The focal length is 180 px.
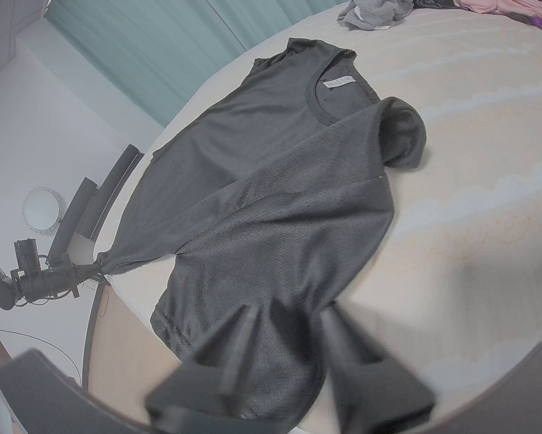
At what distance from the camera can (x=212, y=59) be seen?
4.226 feet

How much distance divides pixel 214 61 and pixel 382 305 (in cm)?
197.8

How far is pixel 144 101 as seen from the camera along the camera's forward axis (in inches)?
72.60

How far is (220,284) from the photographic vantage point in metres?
0.158

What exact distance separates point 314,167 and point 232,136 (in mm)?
153

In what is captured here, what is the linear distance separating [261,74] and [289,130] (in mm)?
239

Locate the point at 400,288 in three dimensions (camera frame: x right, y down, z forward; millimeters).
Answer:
(59, 34, 71)

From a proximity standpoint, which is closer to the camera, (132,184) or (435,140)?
(435,140)

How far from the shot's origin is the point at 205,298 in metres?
0.157

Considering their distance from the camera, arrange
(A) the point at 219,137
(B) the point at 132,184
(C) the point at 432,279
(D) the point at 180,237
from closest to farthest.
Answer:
(C) the point at 432,279 < (D) the point at 180,237 < (A) the point at 219,137 < (B) the point at 132,184

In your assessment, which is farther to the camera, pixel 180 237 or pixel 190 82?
pixel 190 82

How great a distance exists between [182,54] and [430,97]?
2073 millimetres

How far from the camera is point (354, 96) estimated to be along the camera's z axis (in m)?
0.139

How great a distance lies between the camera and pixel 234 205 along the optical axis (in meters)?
0.183

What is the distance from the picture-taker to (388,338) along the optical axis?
6.4cm

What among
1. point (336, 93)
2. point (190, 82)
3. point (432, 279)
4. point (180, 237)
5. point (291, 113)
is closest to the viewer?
point (432, 279)

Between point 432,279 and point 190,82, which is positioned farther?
point 190,82

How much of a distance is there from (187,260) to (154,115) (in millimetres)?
2771

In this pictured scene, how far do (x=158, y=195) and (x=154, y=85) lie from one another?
88.21 inches

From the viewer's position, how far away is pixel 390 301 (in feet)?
0.234

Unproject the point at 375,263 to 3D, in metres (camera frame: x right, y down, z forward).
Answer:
(0.052, 0.024, 0.084)

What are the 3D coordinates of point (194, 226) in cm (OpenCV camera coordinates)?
(-8.9, 1.1, 20.7)

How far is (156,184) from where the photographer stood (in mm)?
352
